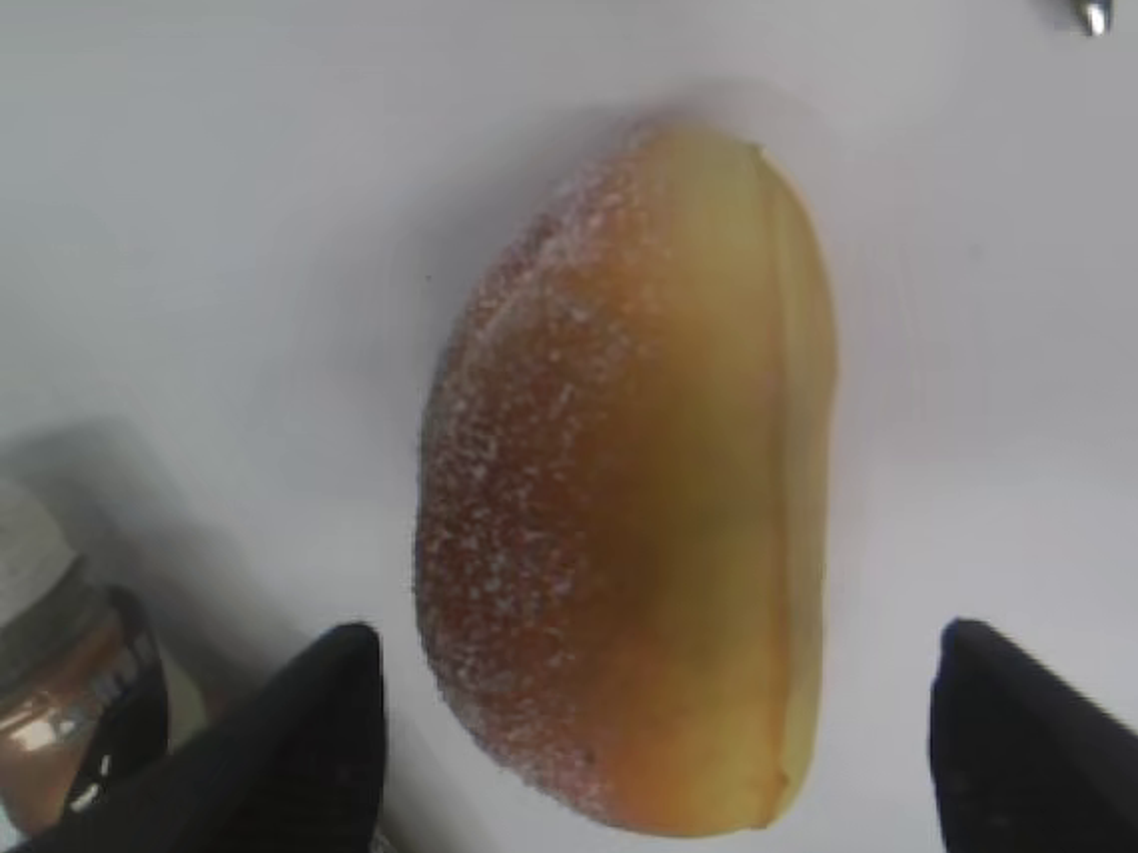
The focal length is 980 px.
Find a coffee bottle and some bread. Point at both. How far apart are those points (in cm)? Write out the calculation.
Coffee bottle: at (82, 728), depth ≈ 17.3 cm
Bread: at (629, 478), depth ≈ 12.2 cm
Offset in the image plane ≈ 10.6 cm
Depth offset = 17.3 − 12.2 = 5.1 cm
Distance = √(offset in the image plane² + depth offset²) = √(10.6² + 5.1²) = 11.8 cm
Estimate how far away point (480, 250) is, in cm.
17.1
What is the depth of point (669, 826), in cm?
14.8
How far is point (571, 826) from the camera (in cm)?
23.8
